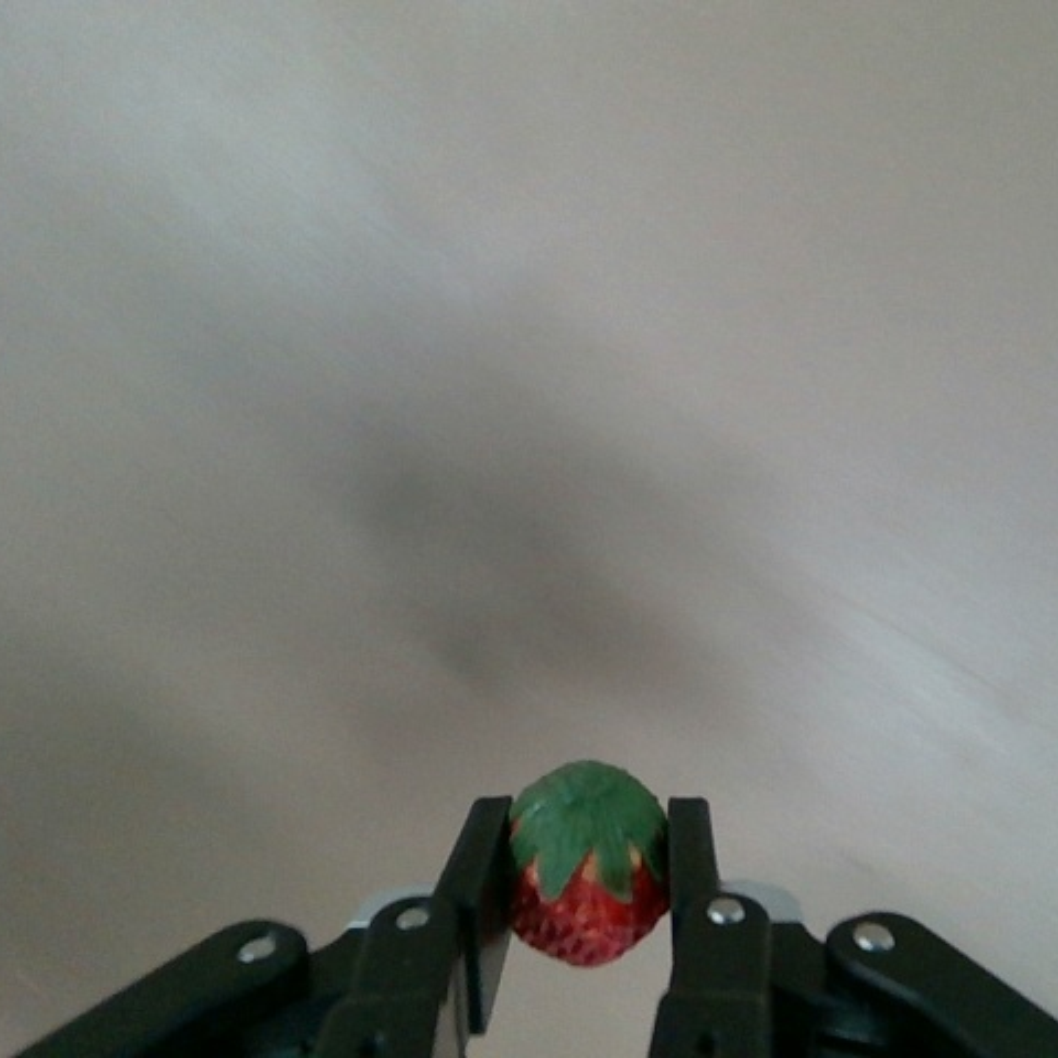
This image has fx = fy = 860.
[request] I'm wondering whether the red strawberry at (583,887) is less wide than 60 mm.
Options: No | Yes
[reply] Yes
